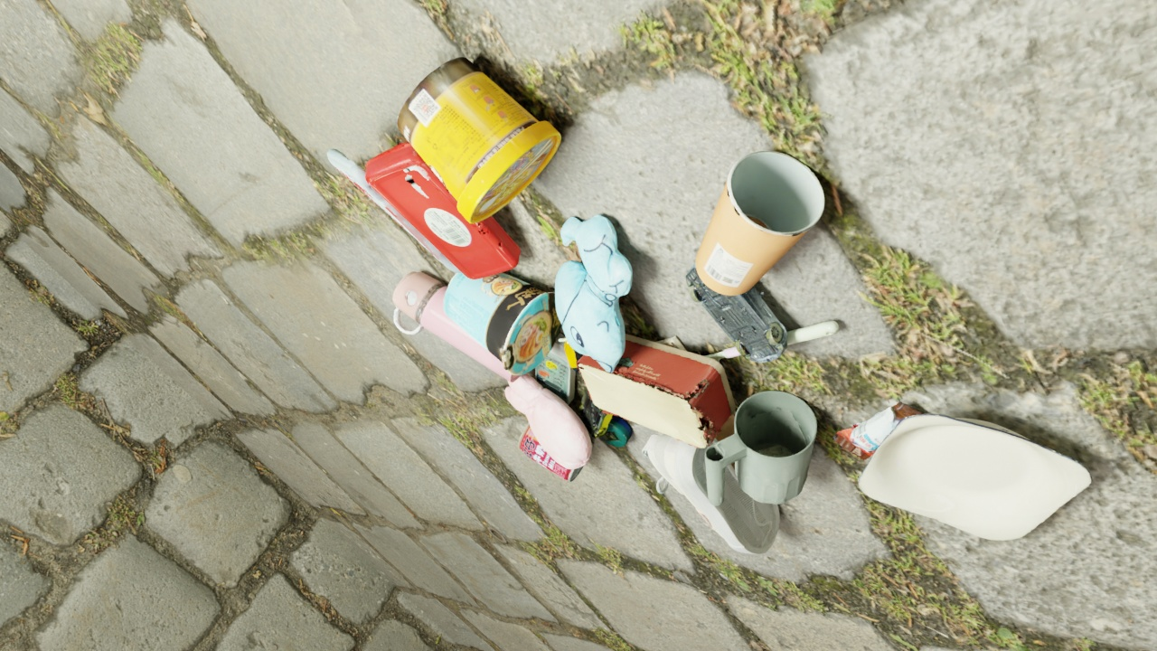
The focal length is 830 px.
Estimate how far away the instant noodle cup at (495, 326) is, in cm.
99.4
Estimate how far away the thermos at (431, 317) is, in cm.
110.1
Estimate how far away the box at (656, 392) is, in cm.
91.9
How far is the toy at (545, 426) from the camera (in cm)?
112.7
